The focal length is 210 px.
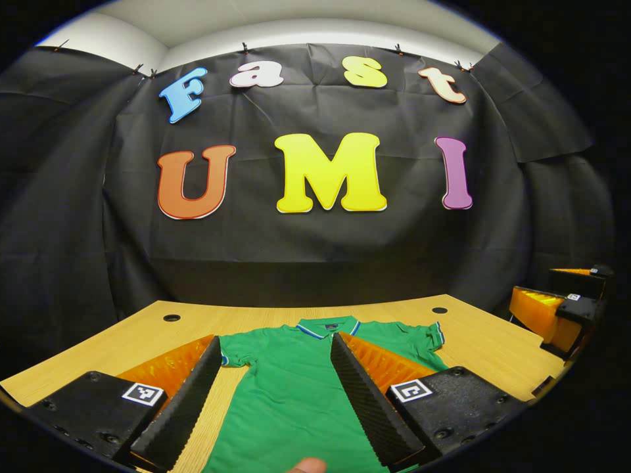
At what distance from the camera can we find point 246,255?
64.3 cm

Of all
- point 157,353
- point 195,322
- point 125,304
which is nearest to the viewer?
point 157,353

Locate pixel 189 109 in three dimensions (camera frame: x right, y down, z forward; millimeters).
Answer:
(-490, -617, 608)

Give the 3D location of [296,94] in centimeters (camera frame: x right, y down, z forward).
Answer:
(-4.2, -63.6, 65.2)

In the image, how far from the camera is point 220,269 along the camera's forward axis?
25.02 inches

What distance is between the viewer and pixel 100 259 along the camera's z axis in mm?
482

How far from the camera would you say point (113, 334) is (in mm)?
306

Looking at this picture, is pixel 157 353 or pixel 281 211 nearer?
pixel 157 353

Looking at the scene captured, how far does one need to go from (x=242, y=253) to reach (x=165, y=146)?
0.583m

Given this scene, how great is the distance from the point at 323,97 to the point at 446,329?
96.1 cm

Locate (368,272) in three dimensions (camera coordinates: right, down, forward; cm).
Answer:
(17.7, 13.4, 67.1)

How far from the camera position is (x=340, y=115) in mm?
646

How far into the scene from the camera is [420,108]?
655 millimetres

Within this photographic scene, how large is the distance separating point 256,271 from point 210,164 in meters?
0.459

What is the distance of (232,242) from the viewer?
0.642m

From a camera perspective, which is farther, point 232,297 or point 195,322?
point 232,297

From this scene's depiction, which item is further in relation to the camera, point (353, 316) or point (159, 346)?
point (353, 316)

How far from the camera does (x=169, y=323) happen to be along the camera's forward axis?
18.03 inches

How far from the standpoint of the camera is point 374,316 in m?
0.587

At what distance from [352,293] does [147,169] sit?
0.928 m

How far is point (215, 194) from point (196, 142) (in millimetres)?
265

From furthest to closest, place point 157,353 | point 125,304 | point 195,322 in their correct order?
point 125,304 > point 195,322 > point 157,353

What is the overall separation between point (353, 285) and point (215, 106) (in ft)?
3.080
